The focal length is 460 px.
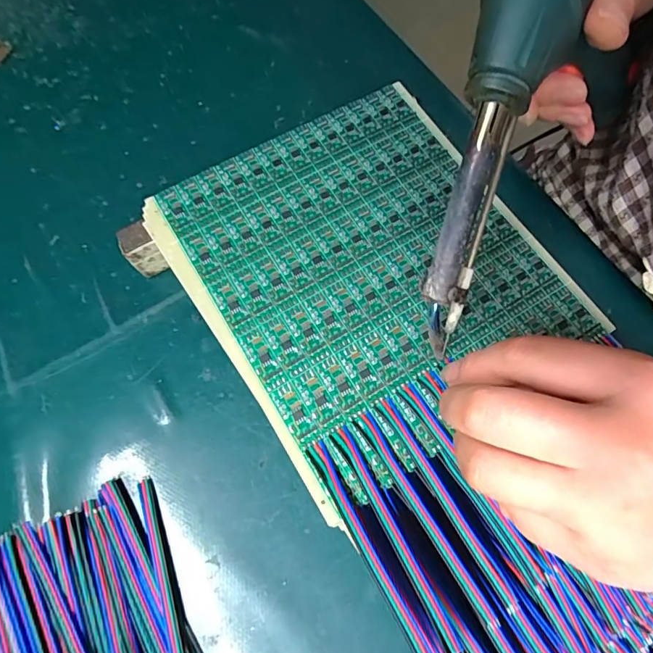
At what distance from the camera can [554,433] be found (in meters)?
0.130

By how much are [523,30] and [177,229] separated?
0.609ft

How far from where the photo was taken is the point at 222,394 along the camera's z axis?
259 mm

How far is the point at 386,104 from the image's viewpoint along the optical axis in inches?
10.81

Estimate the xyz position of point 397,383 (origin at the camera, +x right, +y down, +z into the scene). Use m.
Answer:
(0.035, 0.027, 0.211)

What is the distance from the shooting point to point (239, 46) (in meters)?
0.366

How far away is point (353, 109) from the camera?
0.275 m

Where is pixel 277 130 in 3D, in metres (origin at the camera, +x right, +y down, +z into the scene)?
(-0.032, -0.140, 0.335)

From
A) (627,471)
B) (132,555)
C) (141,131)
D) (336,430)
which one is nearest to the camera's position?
(627,471)

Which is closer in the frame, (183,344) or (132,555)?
(132,555)

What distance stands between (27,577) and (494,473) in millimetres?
209

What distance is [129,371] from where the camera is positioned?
268 millimetres

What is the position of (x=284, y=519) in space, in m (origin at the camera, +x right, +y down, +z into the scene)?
(-0.019, 0.096, 0.231)

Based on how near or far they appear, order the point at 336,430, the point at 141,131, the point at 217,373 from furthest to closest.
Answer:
the point at 141,131 > the point at 217,373 > the point at 336,430

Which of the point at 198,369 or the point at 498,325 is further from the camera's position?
the point at 198,369

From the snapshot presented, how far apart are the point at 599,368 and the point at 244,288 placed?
0.166m

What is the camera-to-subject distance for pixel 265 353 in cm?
22.4

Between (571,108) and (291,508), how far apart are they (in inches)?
9.68

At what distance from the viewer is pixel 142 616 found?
0.718 feet

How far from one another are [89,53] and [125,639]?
0.393m

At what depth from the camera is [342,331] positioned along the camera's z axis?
0.224m

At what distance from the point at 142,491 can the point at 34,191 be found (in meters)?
0.212
